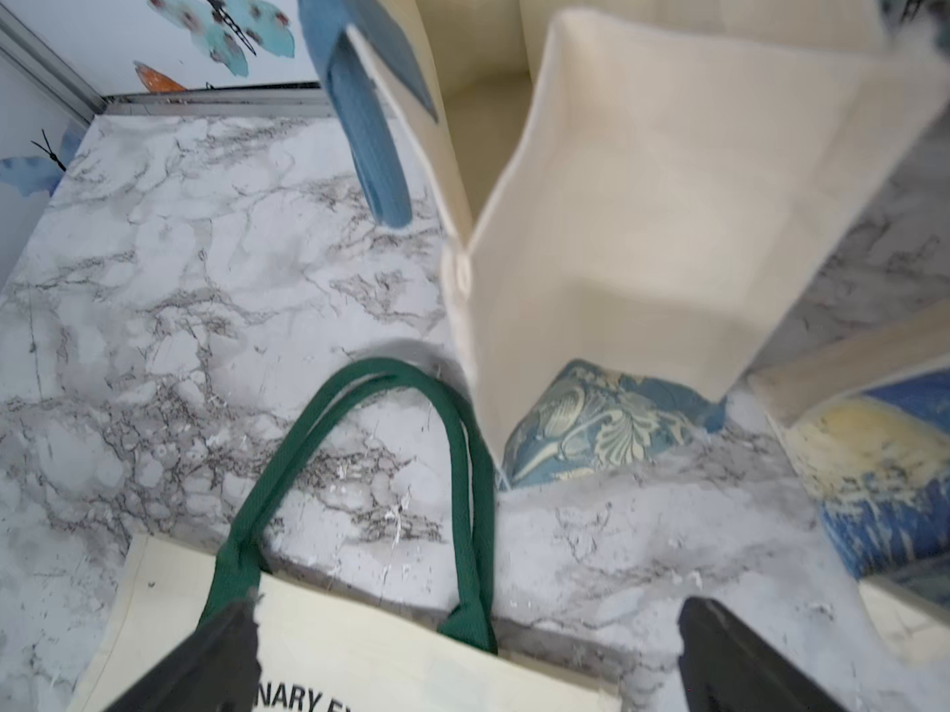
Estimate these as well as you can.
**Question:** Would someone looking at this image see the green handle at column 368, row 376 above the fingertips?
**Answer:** yes

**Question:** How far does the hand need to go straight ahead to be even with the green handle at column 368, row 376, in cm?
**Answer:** 24.5

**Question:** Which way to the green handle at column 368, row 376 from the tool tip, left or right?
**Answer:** left

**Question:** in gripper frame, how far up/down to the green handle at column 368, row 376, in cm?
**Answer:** down: 6.7

